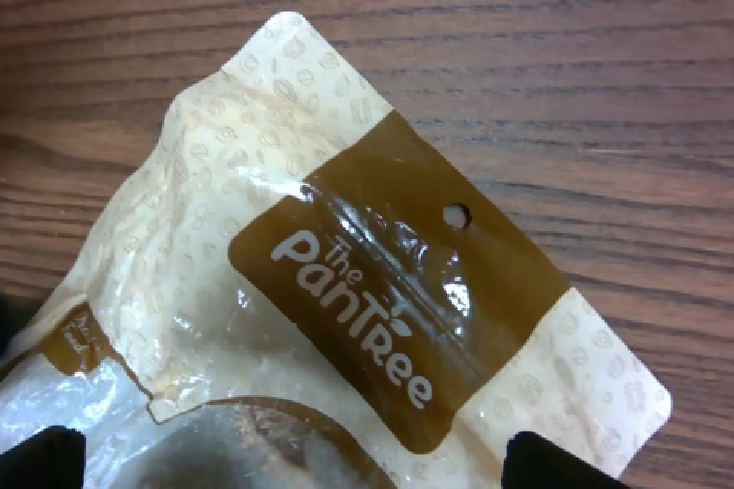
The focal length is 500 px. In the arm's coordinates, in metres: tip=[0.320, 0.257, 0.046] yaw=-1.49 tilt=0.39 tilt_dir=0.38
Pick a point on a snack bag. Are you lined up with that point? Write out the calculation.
Snack bag: pixel (305, 336)
Where the gripper would land: (315, 388)
Offset right in the image ≈ -0.003 m
Offset up in the image ≈ 0.015 m
Image right, in the arm's axes = (cos(yaw), sin(yaw)) = (cos(-1.49), sin(-1.49)) = (0.081, -0.997)
Image up, in the arm's axes = (-sin(yaw), cos(yaw)) = (0.997, 0.081)
Move = offset right × image right + offset up × image up = -0.003 × (0.081, -0.997) + 0.015 × (0.997, 0.081) = (0.015, 0.004) m
Target = tip + move = (0.320, 0.257) + (0.015, 0.004) = (0.335, 0.261) m
Length of the move = √(0.015² + 0.004²) = 0.016 m
Lined up (within 0.02 m)? 0.016 < 0.02, so yes
